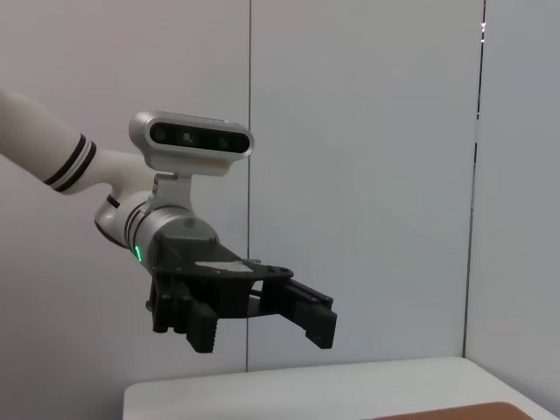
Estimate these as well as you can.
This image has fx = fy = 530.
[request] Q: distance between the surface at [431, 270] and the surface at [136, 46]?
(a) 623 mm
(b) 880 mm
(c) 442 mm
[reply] (a)
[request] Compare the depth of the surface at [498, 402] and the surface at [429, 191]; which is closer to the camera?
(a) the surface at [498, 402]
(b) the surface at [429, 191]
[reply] (a)
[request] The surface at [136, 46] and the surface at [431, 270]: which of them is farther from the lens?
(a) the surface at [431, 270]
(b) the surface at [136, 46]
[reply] (a)
